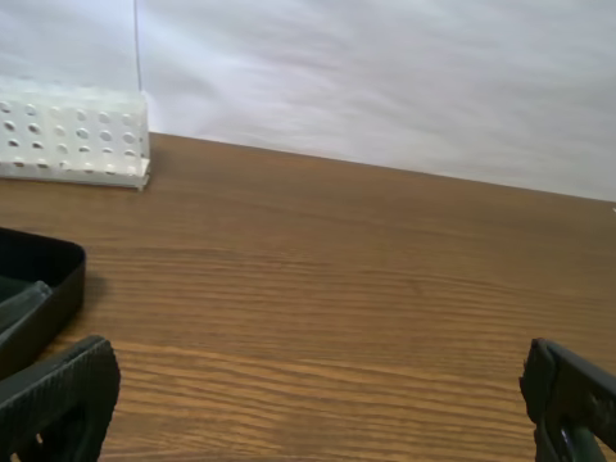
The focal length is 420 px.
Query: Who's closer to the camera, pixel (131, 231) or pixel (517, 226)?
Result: Pixel (131, 231).
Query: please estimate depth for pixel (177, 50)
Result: 21.7 in.
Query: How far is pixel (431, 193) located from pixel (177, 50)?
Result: 15.2 in.
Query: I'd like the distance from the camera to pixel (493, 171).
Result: 24.6 in.
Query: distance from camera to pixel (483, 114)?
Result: 22.9 in.
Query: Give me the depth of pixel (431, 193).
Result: 22.6 in.
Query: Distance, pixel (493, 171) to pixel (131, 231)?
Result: 20.1 in.
